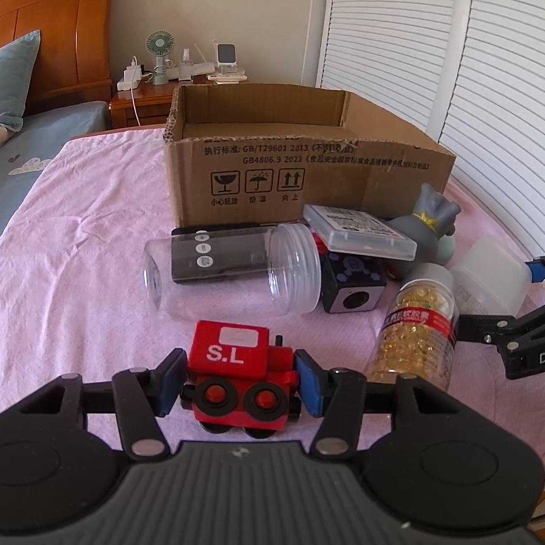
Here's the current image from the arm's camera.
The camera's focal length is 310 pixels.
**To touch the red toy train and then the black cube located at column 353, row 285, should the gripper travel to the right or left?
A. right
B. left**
A.

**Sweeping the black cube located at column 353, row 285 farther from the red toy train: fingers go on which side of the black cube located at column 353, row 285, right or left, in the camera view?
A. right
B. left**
B.

